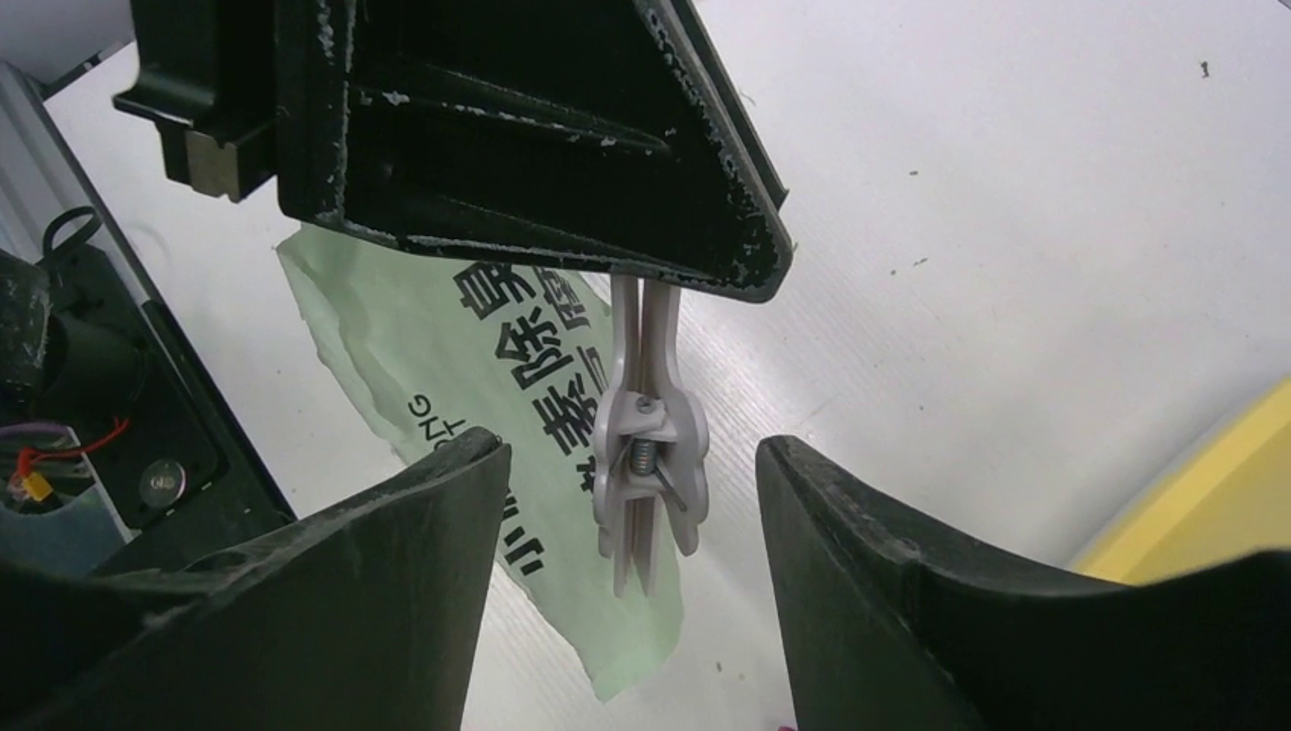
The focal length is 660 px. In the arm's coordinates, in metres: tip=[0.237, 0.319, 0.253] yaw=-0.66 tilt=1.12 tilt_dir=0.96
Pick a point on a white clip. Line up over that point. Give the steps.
White clip: pixel (652, 425)
Where the gripper would land: (632, 446)
Error right in the picture ≈ 0.005 m
Error up in the picture ≈ 0.005 m
Picture right, in the arm's axes = (cos(yaw), sin(yaw)) = (cos(-0.66), sin(-0.66)) = (0.790, -0.613)
Picture up, in the arm's axes = (-sin(yaw), cos(yaw)) = (0.613, 0.790)
Move = error right × picture right + error up × picture up = 0.005 × (0.790, -0.613) + 0.005 × (0.613, 0.790) = (0.007, 0.001) m
New position = tip + move = (0.237, 0.319) + (0.007, 0.001) = (0.244, 0.320) m
Length of the move = √(0.007² + 0.001²) = 0.007 m
Lined up to begin with (within 0.02 m)? 0.007 < 0.02, so yes
